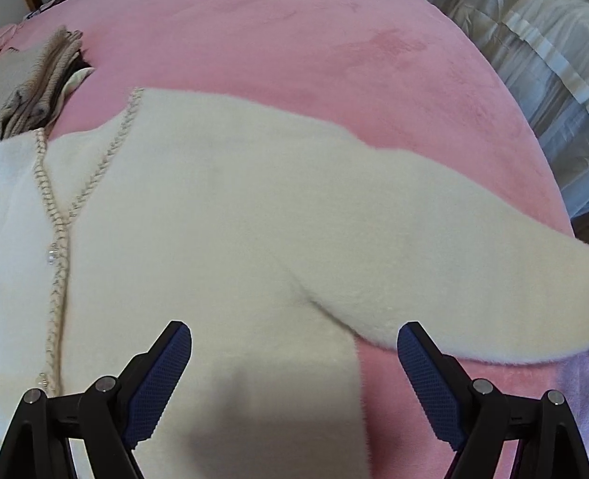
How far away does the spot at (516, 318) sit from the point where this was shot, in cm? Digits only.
20.5
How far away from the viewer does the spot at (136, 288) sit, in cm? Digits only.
20.5
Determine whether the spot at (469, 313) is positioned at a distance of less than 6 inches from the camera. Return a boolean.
False
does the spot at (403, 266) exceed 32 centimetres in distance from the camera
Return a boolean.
False
